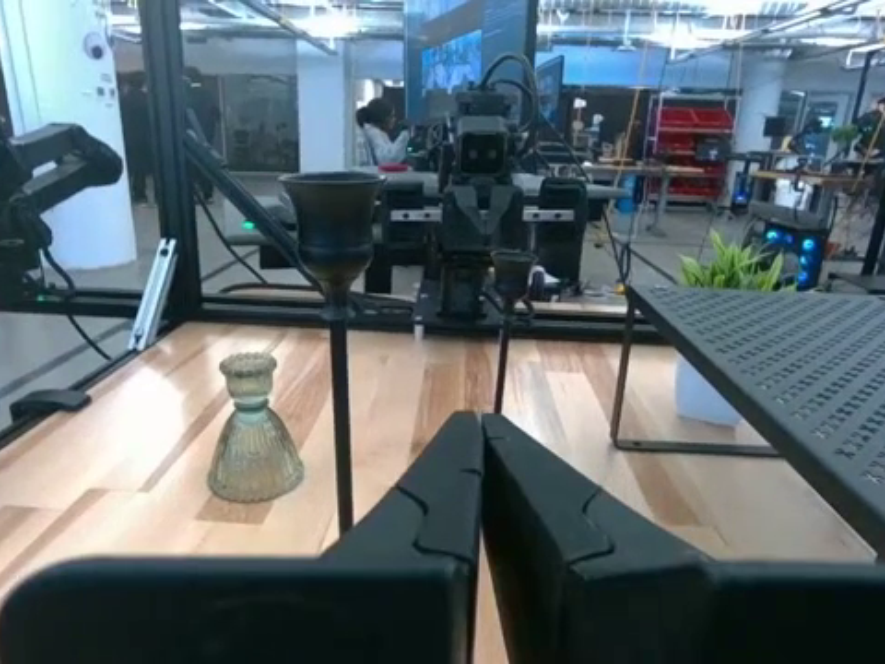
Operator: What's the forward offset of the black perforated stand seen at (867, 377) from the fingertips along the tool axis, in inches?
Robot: 6.9 in.
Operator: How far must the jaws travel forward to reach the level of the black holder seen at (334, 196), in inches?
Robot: 3.4 in.
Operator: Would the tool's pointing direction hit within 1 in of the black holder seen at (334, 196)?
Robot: Nope.
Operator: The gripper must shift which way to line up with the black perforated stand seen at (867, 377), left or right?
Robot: Right.
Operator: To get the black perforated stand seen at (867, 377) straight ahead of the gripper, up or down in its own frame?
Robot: Down.
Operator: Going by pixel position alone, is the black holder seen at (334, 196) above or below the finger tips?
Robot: Above.
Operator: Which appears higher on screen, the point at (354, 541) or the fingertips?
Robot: The fingertips.
